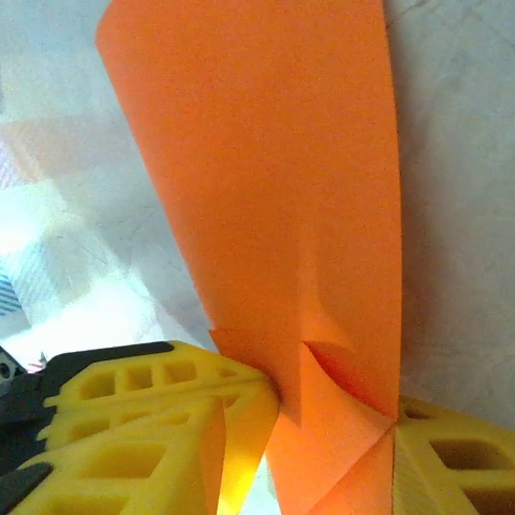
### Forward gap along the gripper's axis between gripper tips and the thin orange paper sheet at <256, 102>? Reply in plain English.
The axial distance from the jaws to the thin orange paper sheet at <256, 102> is 0.032 metres.

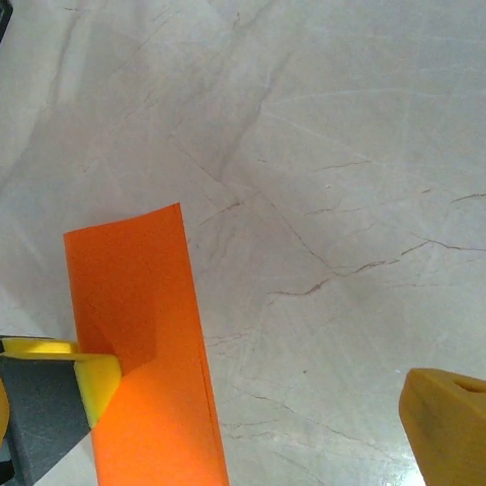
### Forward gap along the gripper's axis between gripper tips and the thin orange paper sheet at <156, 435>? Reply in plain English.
The axial distance from the jaws to the thin orange paper sheet at <156, 435> is 0.089 metres.

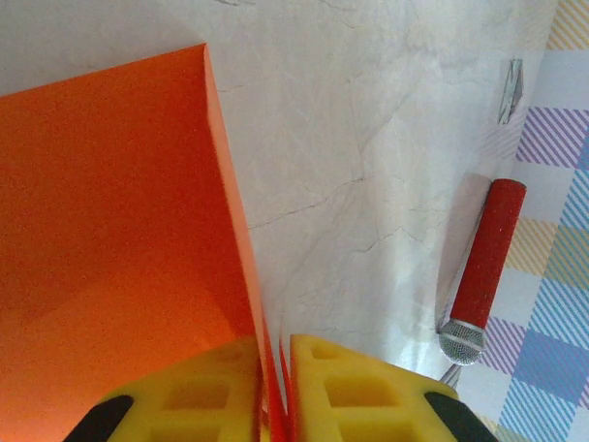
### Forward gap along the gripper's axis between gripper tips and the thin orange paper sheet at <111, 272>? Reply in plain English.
The axial distance from the jaws to the thin orange paper sheet at <111, 272> is 0.022 metres.

